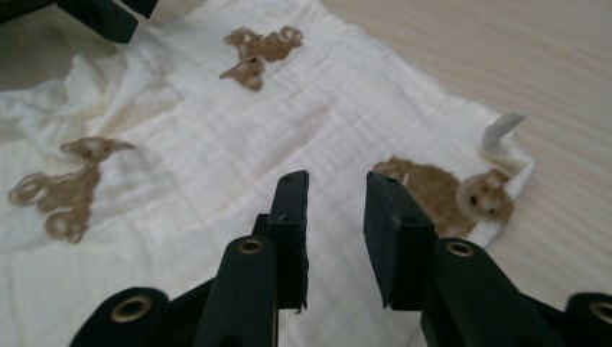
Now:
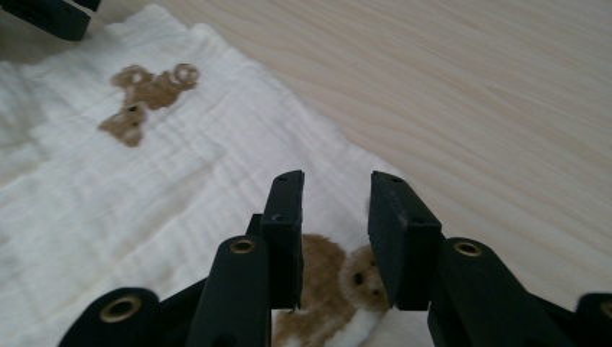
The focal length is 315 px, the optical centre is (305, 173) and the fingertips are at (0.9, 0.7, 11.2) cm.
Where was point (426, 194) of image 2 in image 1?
[529, 136]
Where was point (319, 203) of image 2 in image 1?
[430, 140]
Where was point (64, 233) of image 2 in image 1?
[209, 155]
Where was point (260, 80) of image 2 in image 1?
[363, 39]
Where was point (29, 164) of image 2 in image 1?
[170, 103]
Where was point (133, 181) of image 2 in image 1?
[260, 118]
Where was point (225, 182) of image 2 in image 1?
[341, 122]
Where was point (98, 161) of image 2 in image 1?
[226, 102]
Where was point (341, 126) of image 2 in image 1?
[442, 79]
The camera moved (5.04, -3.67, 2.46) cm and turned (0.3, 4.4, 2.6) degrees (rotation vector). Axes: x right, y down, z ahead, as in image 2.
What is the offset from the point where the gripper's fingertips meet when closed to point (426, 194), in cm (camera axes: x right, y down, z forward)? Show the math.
Same point in image 1: (529, 136)
Lens distortion: small
With the camera's turn undone = (529, 136) rotated by (-0.3, -4.4, -2.6) degrees = (493, 130)
Parallax in x = 493 − 426 = 67 px
Pixels from centre = 493 − 305 = 188 px
Depth = (focal length × move right − pixels from centre × move ahead) ÷ parallax = (315 × 5.04 − 188 × 2.46) ÷ 67 = (1587.6 − 462.48) ÷ 67 = 1125.12 ÷ 67 = 16.8 cm
Right of the camera = (x − centre x) × depth ÷ focal length = (426 − 305) × 16.8 ÷ 315 = 6.5 cm
Down from the camera = (y − centre y) × depth ÷ focal length = (194 − 173) × 16.8 ÷ 315 = 1.1 cm
Offset = (right, down, depth) − fingertips = (6.5, 1.1, 16.8) − (0.9, 0.7, 11.2) = (5.6, 0.4, 5.6) cm
Is that point where the fingertips would close? no
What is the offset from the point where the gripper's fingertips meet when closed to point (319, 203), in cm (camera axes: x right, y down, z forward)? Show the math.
Same point in image 1: (430, 140)
Lens distortion: small
With the camera's turn undone = (430, 140) rotated by (-0.3, -4.4, -2.6) degrees = (401, 138)
Parallax in x = 401 − 319 = 82 px
Pixels from centre = 401 − 305 = 96 px
Depth = (focal length × move right − pixels from centre × move ahead) ÷ parallax = (315 × 5.04 − 96 × 2.46) ÷ 82 = (1587.6 − 236.16) ÷ 82 = 1351.44 ÷ 82 = 16.5 cm
Right of the camera = (x − centre x) × depth ÷ focal length = (319 − 305) × 16.5 ÷ 315 = 0.7 cm
Down from the camera = (y − centre y) × depth ÷ focal length = (203 − 173) × 16.5 ÷ 315 = 1.6 cm
Offset = (right, down, depth) − fingertips = (0.7, 1.6, 16.5) − (0.9, 0.7, 11.2) = (-0.2, 0.9, 5.3) cm
Is that point where the fingertips would close? no
